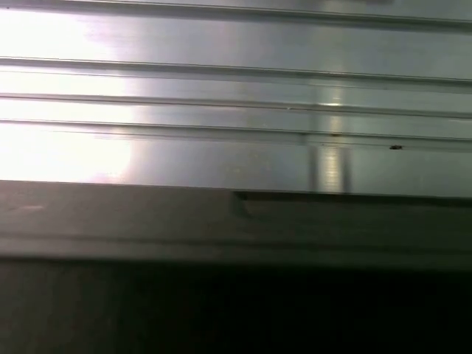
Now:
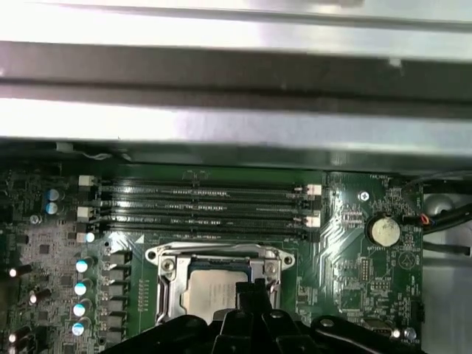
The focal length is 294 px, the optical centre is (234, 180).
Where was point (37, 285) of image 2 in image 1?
out of view
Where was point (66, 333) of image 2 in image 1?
out of view
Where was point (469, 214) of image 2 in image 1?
out of view
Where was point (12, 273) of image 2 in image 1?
out of view
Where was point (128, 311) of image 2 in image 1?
out of view
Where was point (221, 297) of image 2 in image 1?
out of view
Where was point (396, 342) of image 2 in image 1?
on the gripper
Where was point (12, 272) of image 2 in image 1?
out of view
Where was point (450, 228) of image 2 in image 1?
out of view
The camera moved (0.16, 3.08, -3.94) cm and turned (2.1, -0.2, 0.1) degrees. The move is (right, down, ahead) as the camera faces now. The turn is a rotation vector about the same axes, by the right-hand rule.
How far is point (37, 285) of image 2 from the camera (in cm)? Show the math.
Match in image 1: out of view, so can't triangulate
Depth by eye ≈ 19.9 cm
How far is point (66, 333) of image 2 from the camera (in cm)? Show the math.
Match in image 1: out of view, so can't triangulate
Depth by eye ≈ 19.8 cm
